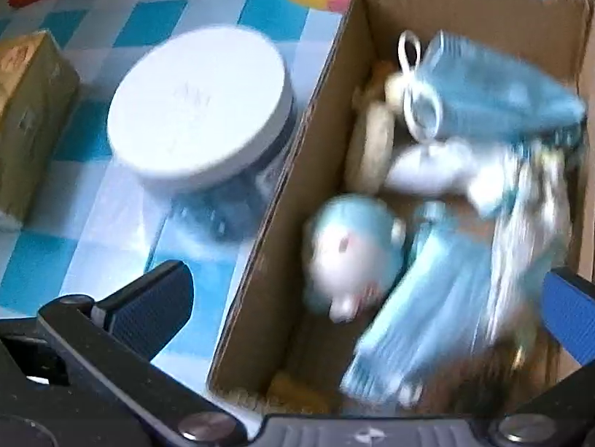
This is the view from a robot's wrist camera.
Question: Suppose the image is cut down the middle and the two halves trade places. Would the blue mask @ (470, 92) then sit in the right-hand half?
A) yes
B) no
Answer: B)

Question: If we want the round plush toy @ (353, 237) and the blue mask less likely to touch, which way should the blue mask be nudged sideways in the picture, left or right?
A) left
B) right
Answer: B)

Question: Ranking the objects by how close they appear to the image's bottom edge, closest first, does the round plush toy rank above the blue mask?
A) no
B) yes
Answer: B)

